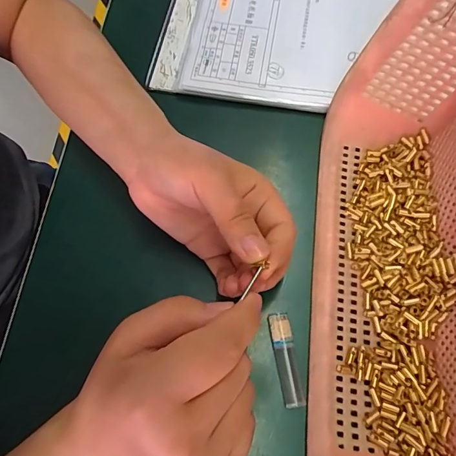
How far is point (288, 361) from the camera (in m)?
0.24
